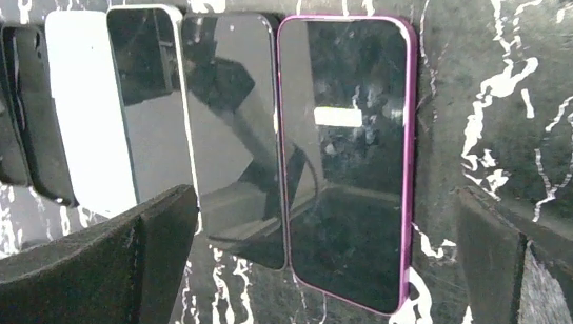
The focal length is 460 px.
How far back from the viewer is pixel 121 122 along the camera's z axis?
335mm

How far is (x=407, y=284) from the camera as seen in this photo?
223 millimetres

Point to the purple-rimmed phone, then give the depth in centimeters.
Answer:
(347, 159), 22.1 centimeters

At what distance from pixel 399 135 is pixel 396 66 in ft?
0.098

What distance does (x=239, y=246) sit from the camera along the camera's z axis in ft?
0.967

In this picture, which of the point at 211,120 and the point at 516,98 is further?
the point at 211,120

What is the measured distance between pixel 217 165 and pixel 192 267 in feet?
0.307

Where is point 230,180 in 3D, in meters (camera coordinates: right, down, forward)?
(-0.033, 0.011, 0.283)

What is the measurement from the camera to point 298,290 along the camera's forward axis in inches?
10.86

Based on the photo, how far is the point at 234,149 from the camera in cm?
27.4

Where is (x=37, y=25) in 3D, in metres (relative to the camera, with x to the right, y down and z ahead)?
(-0.196, -0.109, 0.384)

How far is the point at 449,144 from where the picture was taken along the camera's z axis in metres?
0.191

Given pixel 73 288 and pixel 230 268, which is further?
pixel 230 268

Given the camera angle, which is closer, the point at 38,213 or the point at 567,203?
the point at 567,203

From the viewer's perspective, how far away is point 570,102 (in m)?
0.156

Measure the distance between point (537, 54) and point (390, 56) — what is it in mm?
59

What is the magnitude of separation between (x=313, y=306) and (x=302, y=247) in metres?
0.040

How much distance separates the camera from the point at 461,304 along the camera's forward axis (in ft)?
0.683
